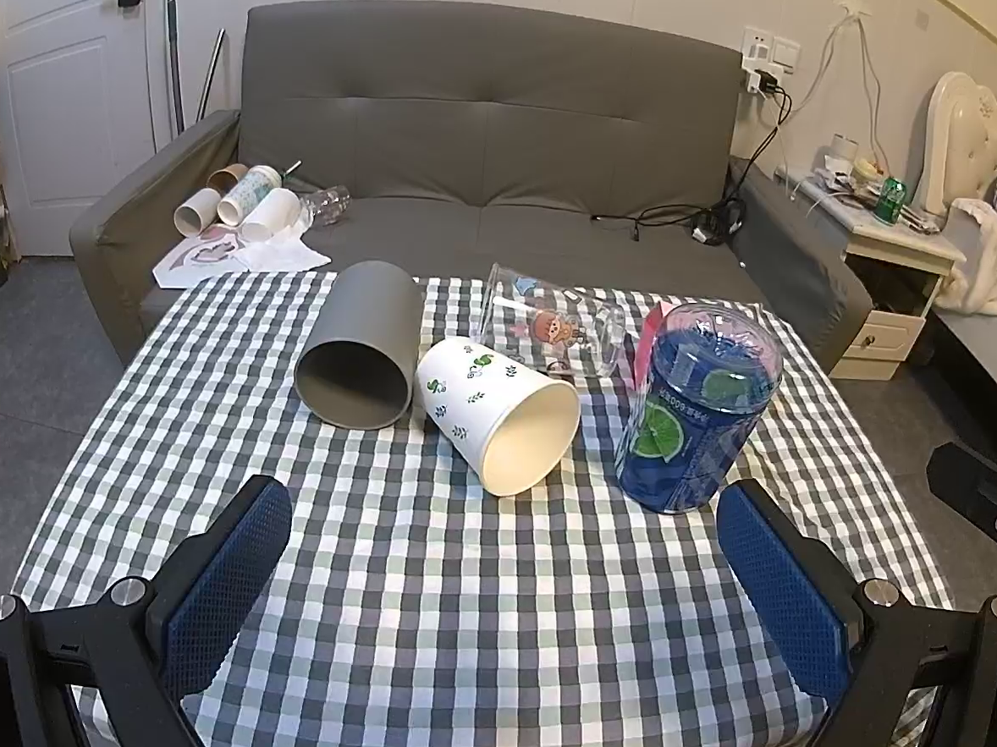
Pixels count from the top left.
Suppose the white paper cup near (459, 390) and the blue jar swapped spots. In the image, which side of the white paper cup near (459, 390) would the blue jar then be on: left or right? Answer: left
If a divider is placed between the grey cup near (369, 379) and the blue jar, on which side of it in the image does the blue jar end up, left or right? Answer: right
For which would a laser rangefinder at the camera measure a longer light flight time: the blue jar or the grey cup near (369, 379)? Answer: the grey cup
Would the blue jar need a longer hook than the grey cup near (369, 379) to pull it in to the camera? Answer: no
